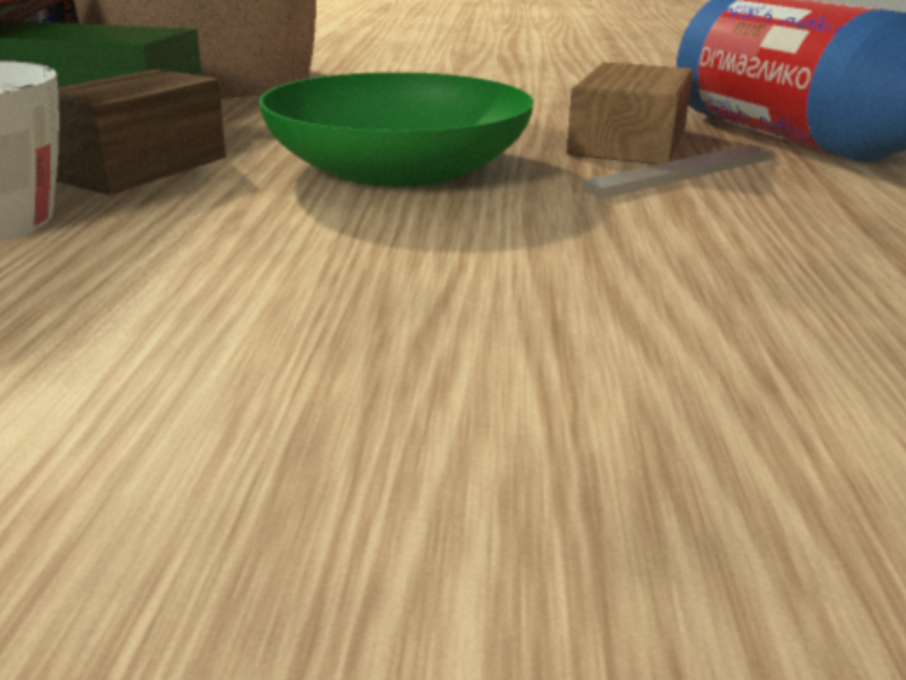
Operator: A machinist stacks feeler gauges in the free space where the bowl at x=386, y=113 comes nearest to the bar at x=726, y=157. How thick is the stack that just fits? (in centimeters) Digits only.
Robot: 2.8
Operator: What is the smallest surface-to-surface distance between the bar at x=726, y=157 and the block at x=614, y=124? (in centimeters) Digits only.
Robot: 0.5
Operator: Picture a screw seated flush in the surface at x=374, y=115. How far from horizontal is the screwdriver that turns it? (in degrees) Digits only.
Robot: 49
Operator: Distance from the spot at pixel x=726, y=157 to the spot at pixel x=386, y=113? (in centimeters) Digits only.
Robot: 14.1
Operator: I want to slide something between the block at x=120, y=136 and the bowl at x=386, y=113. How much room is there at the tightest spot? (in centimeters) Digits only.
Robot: 1.8
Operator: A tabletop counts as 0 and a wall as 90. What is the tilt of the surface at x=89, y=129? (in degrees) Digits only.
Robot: 89
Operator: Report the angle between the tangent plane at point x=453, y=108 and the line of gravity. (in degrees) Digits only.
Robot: 41
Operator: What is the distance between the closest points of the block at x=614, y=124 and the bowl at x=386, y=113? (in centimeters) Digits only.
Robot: 1.9
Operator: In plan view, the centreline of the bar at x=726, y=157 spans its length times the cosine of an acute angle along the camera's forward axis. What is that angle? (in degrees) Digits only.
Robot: 55
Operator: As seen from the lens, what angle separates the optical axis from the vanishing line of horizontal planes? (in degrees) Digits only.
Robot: 28
